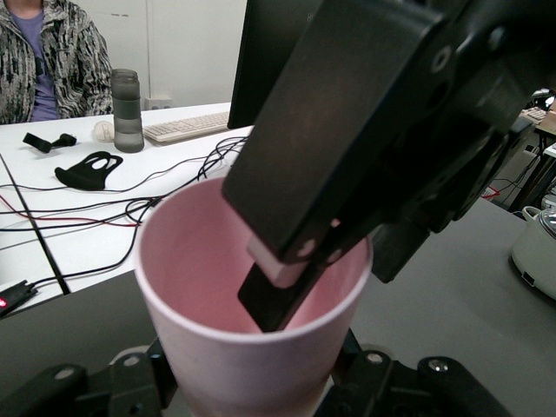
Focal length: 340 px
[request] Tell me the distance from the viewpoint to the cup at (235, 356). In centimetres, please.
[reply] roughly 7.8 centimetres
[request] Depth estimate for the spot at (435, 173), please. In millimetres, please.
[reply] roughly 107 millimetres
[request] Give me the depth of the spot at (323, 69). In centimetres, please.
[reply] roughly 8.0 centimetres
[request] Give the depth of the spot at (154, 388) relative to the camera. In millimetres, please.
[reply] roughly 95 millimetres
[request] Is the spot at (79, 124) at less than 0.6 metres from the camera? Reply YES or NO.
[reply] NO
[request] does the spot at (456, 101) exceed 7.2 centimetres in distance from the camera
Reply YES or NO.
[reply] YES
